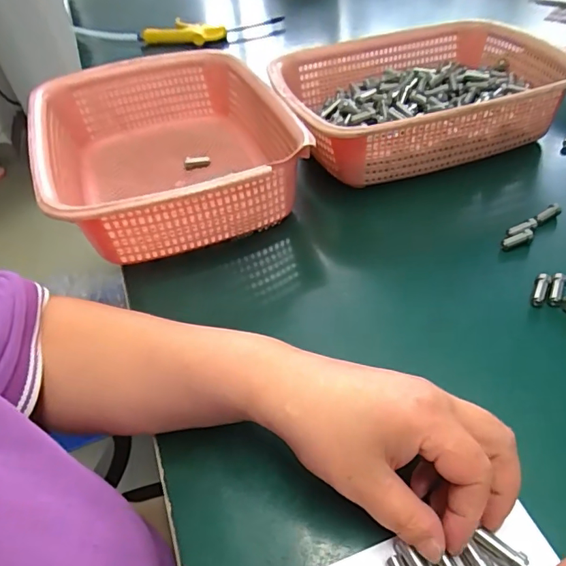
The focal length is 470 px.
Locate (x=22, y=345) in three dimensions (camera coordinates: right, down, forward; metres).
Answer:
(-0.142, 0.036, 0.275)

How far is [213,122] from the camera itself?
0.610 meters

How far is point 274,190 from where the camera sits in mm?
402

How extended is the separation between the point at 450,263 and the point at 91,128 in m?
0.435

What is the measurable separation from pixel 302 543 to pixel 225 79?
50.9 centimetres

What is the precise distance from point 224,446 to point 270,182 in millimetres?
212

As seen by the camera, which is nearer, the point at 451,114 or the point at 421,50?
the point at 451,114

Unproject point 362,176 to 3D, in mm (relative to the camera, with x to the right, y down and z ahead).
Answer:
(77, -100, 456)

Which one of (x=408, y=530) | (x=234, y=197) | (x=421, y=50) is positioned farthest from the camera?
(x=421, y=50)

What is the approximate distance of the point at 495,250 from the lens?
0.381 metres

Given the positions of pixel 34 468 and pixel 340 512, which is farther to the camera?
pixel 340 512

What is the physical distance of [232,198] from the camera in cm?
39.2

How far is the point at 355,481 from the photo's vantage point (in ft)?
0.685

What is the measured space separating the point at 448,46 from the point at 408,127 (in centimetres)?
23.5

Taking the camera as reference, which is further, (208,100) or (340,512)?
(208,100)

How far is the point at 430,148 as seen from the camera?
44.5 cm

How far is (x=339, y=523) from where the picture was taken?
0.777 feet

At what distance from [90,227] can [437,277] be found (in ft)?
0.945

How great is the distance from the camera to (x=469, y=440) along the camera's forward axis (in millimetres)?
201

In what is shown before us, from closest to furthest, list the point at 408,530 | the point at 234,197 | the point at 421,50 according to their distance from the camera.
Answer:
the point at 408,530
the point at 234,197
the point at 421,50

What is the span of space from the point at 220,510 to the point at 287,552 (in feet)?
0.149

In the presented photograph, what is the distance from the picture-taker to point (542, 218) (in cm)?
39.2

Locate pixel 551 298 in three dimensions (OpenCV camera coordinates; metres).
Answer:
(0.196, 0.011, 0.326)
